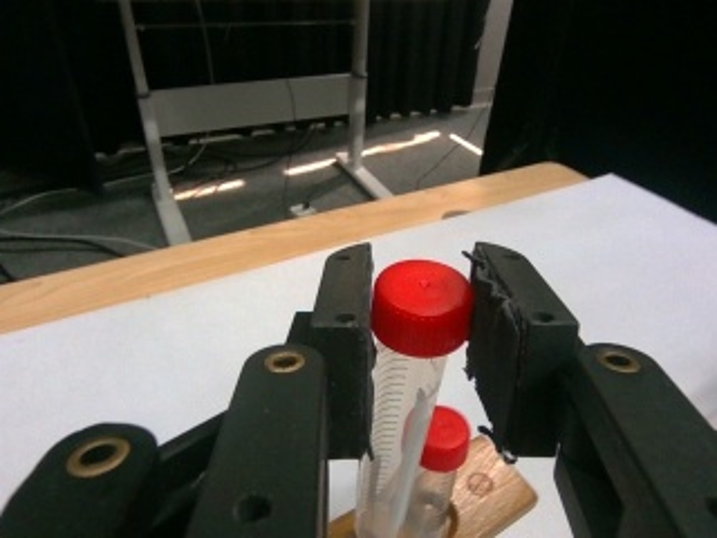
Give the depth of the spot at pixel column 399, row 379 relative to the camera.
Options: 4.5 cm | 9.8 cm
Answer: 9.8 cm
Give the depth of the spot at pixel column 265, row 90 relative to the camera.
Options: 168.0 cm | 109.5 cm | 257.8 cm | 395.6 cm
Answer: 168.0 cm
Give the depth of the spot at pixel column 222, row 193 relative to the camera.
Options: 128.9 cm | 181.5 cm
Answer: 181.5 cm
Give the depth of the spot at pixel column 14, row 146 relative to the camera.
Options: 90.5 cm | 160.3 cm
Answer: 160.3 cm
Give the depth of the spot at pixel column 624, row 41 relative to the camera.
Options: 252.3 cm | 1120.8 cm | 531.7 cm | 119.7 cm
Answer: 119.7 cm
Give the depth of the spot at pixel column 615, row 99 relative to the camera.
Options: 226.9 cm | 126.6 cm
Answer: 126.6 cm
